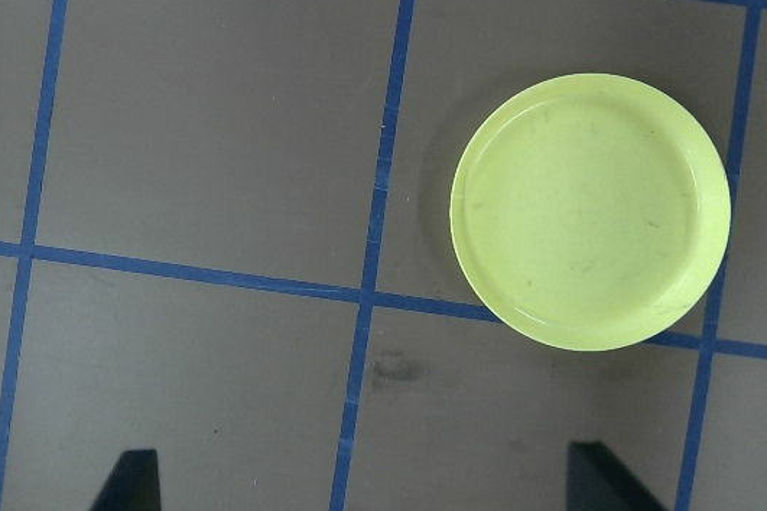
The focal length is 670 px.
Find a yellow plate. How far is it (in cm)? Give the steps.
Location: (588, 208)
Endpoints: (451, 212), (728, 212)
Apparent span = 728 - 451 = 277 px
Real span ≈ 18.4 cm
Distance = focal length × real span / apparent span = 670 × 18.4 / 277 = 44.5 cm
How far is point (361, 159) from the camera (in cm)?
46.5
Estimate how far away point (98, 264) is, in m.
0.473
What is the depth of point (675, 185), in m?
0.455
